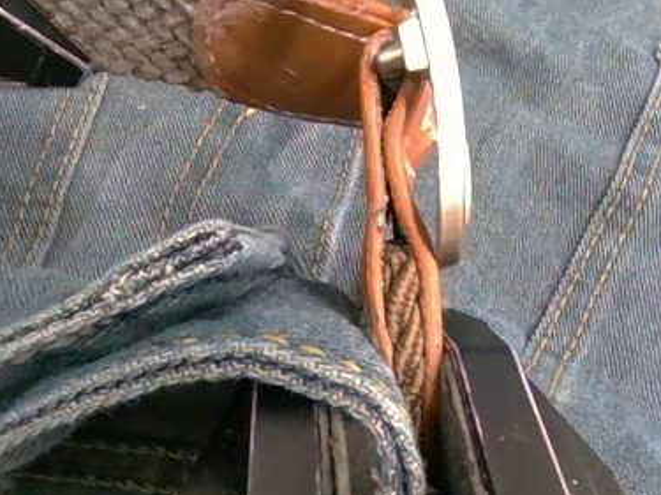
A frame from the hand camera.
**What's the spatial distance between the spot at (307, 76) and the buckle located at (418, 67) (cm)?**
3.0

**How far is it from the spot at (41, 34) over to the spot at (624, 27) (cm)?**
18.0

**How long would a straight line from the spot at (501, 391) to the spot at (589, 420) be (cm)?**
8.8

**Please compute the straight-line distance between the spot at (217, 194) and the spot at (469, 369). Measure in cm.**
11.1

